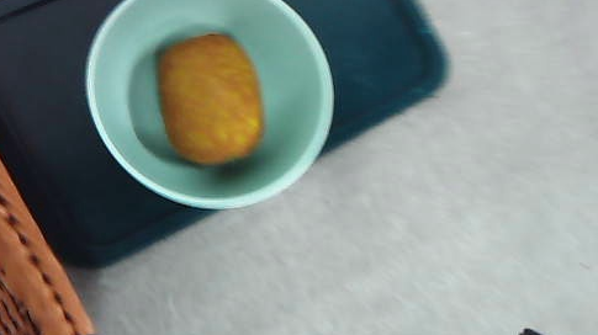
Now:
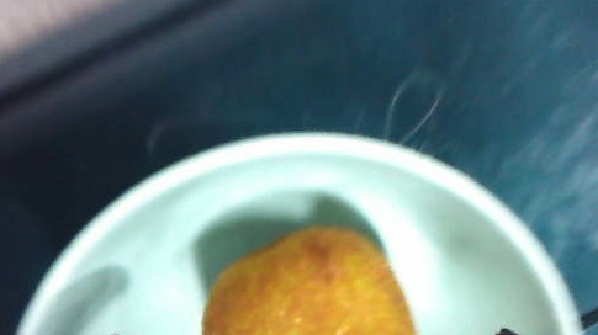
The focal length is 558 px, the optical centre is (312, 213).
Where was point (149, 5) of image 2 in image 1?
out of view
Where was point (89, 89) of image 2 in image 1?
out of view
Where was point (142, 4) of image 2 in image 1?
out of view
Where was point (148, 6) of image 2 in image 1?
out of view
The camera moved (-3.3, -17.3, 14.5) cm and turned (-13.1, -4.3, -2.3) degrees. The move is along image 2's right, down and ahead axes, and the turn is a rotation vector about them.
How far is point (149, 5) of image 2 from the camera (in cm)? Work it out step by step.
Match in image 1: out of view, so can't triangulate
Depth by eye: about 16.3 cm
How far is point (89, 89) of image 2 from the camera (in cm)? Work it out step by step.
Match in image 1: out of view, so can't triangulate
Depth by eye: about 16.5 cm
